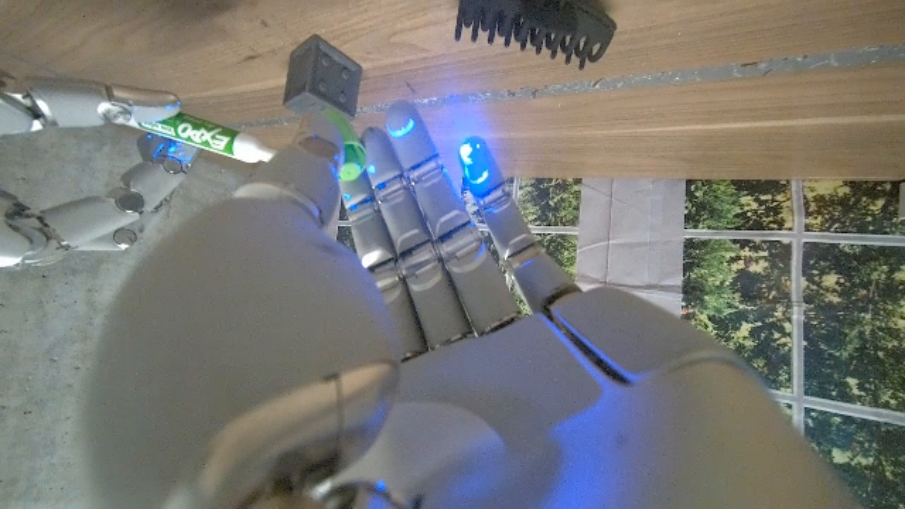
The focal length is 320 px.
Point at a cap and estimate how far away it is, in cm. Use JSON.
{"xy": [352, 151], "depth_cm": 12.2}
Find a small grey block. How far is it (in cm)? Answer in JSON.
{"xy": [324, 78], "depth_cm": 30.5}
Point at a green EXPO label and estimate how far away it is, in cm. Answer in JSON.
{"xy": [212, 142], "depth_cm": 21.2}
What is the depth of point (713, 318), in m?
0.452
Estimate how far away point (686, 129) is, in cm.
35.4
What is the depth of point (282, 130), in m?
0.549
